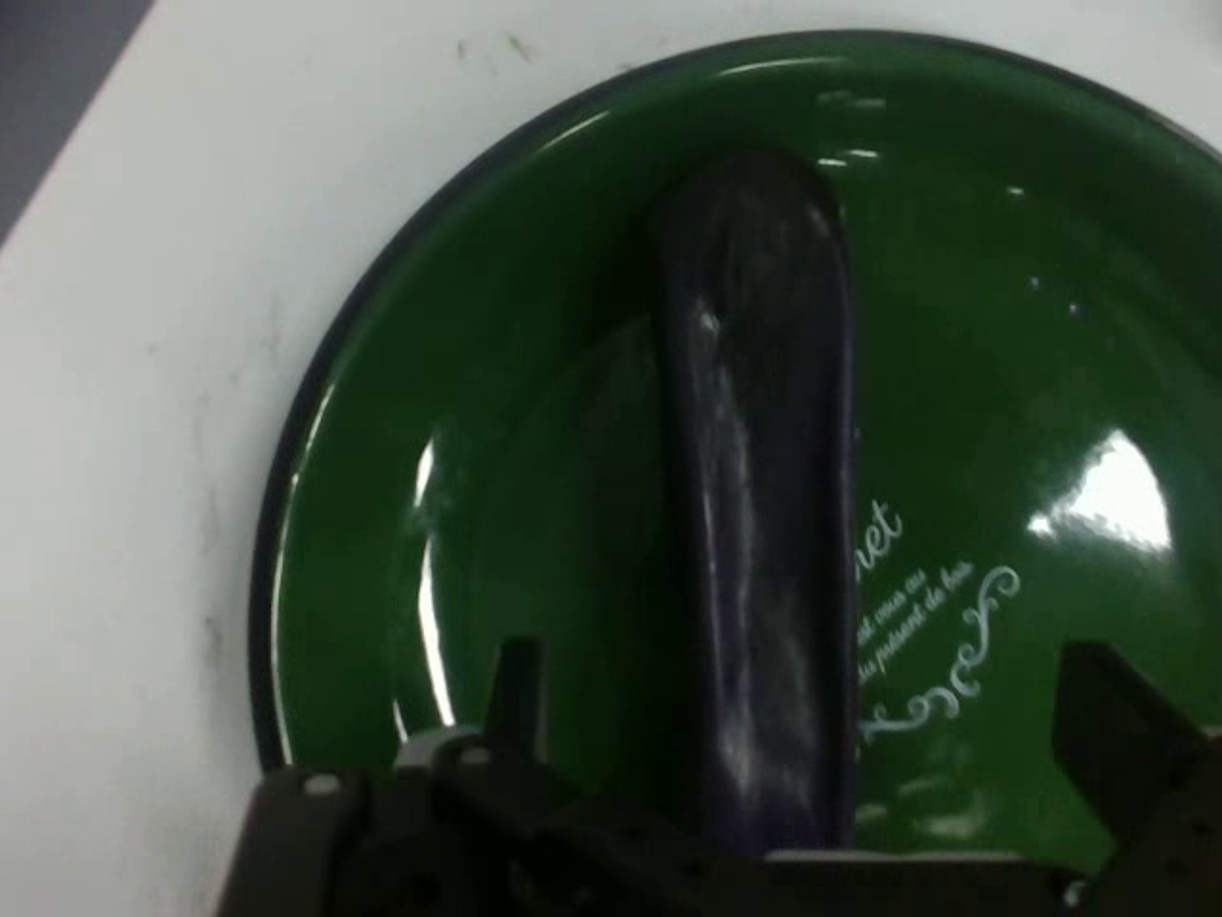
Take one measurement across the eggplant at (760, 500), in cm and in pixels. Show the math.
True size: about 3.1 cm
Edges: (682, 507), (850, 493)
Size in pixels = sqrt((850 - 682)^2 + (507 - 493)^2) = 169 px
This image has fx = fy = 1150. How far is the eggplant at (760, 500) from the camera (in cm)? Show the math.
Depth = focal length * true size / size in pixels = 1150 * 3.1 / 169 = 21.1 cm
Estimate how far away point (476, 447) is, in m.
0.245
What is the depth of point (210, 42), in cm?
27.2
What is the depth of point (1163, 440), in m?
0.243
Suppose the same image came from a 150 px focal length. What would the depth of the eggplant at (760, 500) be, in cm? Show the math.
Depth = focal length * true size / size in pixels = 150 * 3.1 / 169 = 2.8 cm
